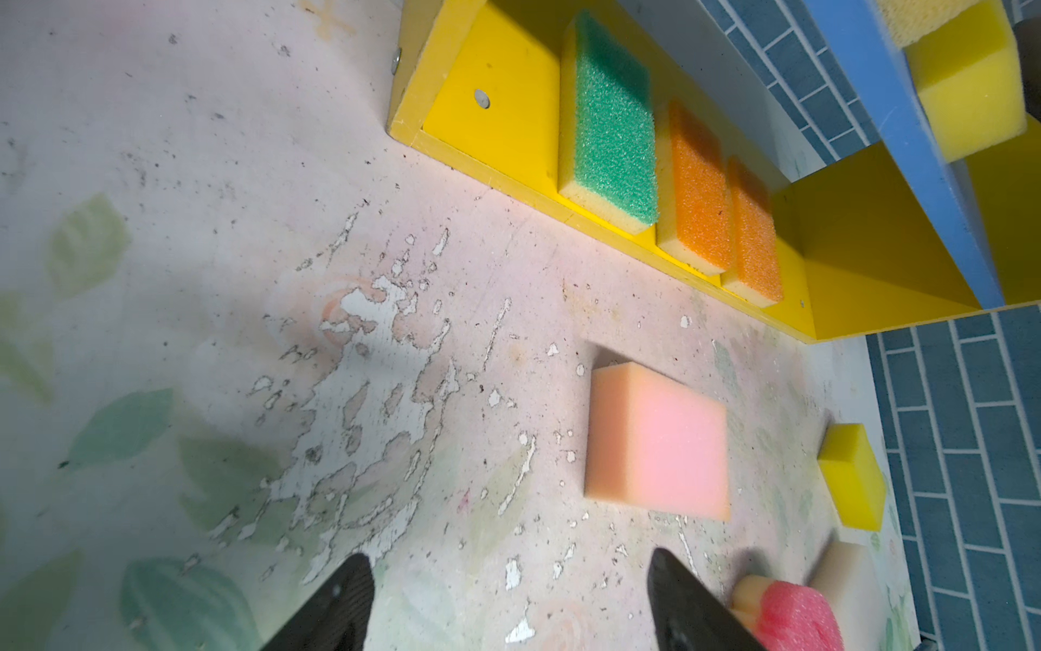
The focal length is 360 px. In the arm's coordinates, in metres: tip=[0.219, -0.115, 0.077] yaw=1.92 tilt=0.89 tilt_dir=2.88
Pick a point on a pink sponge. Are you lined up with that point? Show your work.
Pink sponge: at (782, 611)
Spot straight below the gripper: (403, 522)
Error right in the picture ≈ 0.254 m
Error up in the picture ≈ -0.075 m
Picture right, in the arm's axes = (cos(yaw), sin(yaw)) = (cos(1.92), sin(1.92)) = (-0.342, 0.940)
Picture up, in the arm's axes = (-sin(yaw), cos(yaw)) = (-0.940, -0.342)
Move = error right * picture right + error up * picture up = 0.254 * (-0.342, 0.940) + (-0.075) * (-0.940, -0.342) = (-0.016, 0.264) m
Goal = tip + move = (0.219, -0.115) + (-0.016, 0.264) = (0.203, 0.149) m
Length of the move = sqrt((-0.016)^2 + 0.264^2) = 0.264 m
Lined up (within 0.02 m)? 0.264 >= 0.02, so no
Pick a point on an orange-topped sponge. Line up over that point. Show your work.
Orange-topped sponge: at (695, 227)
Spot straight below the gripper: (403, 522)
Error right in the picture ≈ 0.195 m
Error up in the picture ≈ 0.173 m
Picture right, in the arm's axes = (cos(yaw), sin(yaw)) = (cos(1.92), sin(1.92)) = (-0.342, 0.940)
Picture up, in the arm's axes = (-sin(yaw), cos(yaw)) = (-0.940, -0.342)
Move = error right * picture right + error up * picture up = 0.195 * (-0.342, 0.940) + 0.173 * (-0.940, -0.342) = (-0.229, 0.124) m
Goal = tip + move = (0.219, -0.115) + (-0.229, 0.124) = (-0.010, 0.009) m
Length of the move = sqrt((-0.229)^2 + 0.124^2) = 0.260 m
Already lined up (within 0.02 m)? 0.260 >= 0.02, so no
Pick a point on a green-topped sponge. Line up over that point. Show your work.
Green-topped sponge: at (605, 177)
Spot straight below the gripper: (403, 522)
Error right in the picture ≈ 0.097 m
Error up in the picture ≈ 0.171 m
Picture right, in the arm's axes = (cos(yaw), sin(yaw)) = (cos(1.92), sin(1.92)) = (-0.342, 0.940)
Picture up, in the arm's axes = (-sin(yaw), cos(yaw)) = (-0.940, -0.342)
Move = error right * picture right + error up * picture up = 0.097 * (-0.342, 0.940) + 0.171 * (-0.940, -0.342) = (-0.194, 0.033) m
Goal = tip + move = (0.219, -0.115) + (-0.194, 0.033) = (0.025, -0.082) m
Length of the move = sqrt((-0.194)^2 + 0.033^2) = 0.197 m
Already lined up (within 0.02 m)? 0.197 >= 0.02, so no
